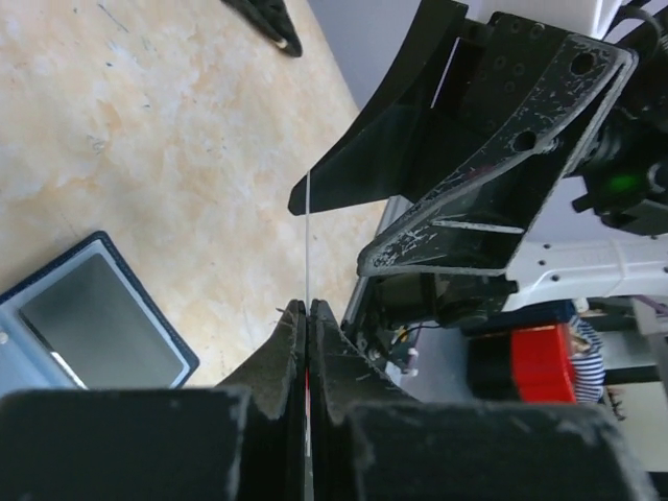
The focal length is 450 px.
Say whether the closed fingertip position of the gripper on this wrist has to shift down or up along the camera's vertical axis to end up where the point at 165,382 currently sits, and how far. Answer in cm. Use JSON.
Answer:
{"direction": "down", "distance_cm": 5.8}

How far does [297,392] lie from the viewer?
0.079 m

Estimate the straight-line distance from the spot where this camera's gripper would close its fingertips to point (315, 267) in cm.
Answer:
31.1

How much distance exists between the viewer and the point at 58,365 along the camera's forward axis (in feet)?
0.678

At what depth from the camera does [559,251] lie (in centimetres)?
47.5

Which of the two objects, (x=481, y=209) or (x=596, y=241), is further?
(x=596, y=241)

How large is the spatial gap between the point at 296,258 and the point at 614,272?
0.314 m

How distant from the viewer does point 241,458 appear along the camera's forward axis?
0.105 feet

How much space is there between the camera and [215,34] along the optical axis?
40.0 centimetres

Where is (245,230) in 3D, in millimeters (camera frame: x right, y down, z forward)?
(-74, -17, 374)

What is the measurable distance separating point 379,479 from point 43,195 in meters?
0.257

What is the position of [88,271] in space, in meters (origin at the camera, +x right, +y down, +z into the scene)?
(-0.131, 0.011, 0.231)

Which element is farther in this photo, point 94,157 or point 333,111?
point 333,111

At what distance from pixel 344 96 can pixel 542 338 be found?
0.532 m

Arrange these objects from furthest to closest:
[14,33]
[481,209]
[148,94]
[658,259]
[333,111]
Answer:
[333,111]
[658,259]
[148,94]
[14,33]
[481,209]

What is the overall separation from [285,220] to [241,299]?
10.8 centimetres

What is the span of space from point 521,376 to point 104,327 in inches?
27.94

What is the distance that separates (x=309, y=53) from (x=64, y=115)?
0.384 metres

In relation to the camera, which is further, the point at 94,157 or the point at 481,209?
the point at 94,157

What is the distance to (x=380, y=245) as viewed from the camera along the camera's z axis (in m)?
0.176

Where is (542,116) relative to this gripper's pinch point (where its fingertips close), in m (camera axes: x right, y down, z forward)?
(0.088, -0.070, 0.027)

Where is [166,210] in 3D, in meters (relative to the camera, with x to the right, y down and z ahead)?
(-0.115, -0.027, 0.302)

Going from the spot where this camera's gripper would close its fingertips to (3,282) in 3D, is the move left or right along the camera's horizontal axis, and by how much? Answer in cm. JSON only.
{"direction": "left", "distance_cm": 14.7}

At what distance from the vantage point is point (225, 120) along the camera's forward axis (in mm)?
385

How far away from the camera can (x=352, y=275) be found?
1.740 feet

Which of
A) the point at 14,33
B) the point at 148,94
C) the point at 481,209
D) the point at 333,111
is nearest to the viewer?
the point at 481,209

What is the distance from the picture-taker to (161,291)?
28.3 centimetres
